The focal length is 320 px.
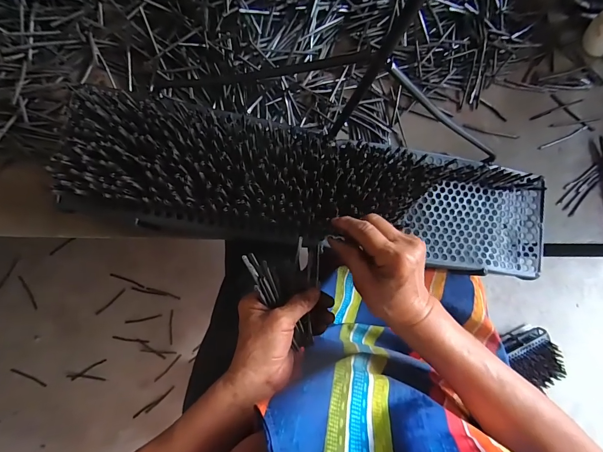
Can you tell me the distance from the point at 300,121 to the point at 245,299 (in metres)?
0.268

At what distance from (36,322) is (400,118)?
41.65 inches

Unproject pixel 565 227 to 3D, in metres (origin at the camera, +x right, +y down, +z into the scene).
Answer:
(0.446, 0.002, 0.545)

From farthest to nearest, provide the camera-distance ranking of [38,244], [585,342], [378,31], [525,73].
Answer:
[585,342]
[38,244]
[525,73]
[378,31]

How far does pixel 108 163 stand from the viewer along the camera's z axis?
0.335 m

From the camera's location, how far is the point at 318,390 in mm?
276

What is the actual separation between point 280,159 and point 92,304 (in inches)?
33.38

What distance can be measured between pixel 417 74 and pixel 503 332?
99.9 cm

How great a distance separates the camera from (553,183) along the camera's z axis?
55.0 centimetres

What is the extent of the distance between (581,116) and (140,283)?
109.1 cm

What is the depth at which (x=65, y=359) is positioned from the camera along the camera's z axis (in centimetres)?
89.0

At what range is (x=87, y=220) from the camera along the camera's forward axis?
425 mm

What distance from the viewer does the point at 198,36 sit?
1.448 feet

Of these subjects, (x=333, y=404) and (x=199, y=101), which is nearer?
(x=333, y=404)

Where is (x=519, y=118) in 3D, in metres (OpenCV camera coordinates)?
(0.372, -0.184, 0.549)

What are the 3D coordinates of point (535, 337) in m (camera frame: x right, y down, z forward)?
(0.760, 0.364, 1.047)

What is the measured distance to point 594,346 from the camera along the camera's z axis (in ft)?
3.803

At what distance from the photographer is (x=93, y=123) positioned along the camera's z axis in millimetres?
337

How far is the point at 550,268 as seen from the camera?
115.0 cm

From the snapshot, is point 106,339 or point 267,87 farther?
point 106,339

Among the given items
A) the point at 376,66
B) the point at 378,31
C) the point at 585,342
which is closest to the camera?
the point at 376,66

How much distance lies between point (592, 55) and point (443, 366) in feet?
2.114

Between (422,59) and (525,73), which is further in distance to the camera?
(525,73)
